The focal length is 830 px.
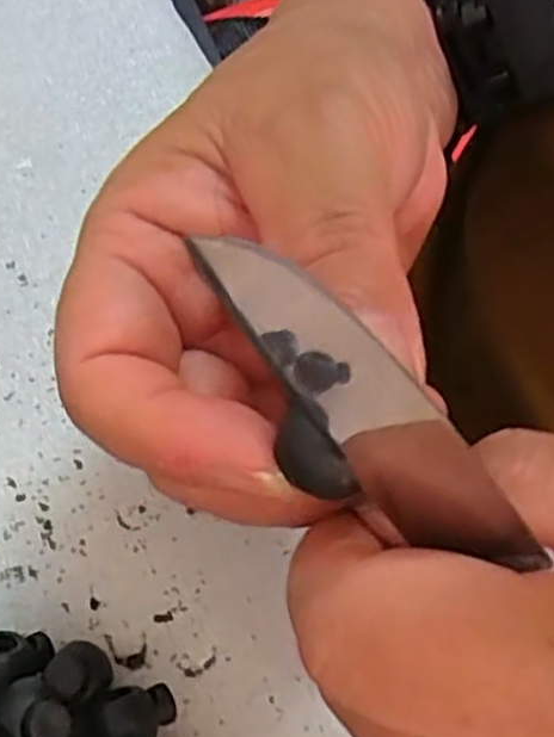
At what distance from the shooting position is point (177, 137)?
0.16 m

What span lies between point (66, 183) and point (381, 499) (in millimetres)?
167

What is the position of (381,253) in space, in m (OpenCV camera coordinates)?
(0.017, -0.019, 0.137)

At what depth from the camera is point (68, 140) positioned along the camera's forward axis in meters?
0.26

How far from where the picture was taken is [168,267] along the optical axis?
15.5 centimetres

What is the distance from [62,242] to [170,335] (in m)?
0.11

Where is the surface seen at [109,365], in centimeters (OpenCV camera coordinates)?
(-2.9, -0.1, 14.1)

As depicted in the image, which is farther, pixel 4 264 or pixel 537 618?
pixel 4 264

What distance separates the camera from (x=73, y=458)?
0.713 feet

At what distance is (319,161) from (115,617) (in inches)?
4.76

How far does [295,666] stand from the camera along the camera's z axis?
7.85 inches

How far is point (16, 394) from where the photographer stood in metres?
0.22

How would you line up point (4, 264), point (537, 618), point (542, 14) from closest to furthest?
point (537, 618) → point (542, 14) → point (4, 264)

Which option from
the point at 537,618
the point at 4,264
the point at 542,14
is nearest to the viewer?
the point at 537,618

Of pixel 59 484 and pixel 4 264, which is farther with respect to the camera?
pixel 4 264

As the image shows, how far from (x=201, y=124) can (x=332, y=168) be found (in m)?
0.03

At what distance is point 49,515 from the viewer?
0.21 metres

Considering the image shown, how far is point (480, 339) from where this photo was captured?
252mm

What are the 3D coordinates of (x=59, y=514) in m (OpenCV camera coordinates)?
(-0.056, 0.037, 0.210)

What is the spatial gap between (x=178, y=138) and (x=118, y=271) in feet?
0.11

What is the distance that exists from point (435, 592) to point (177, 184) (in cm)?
8.8

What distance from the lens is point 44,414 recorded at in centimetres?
22.2
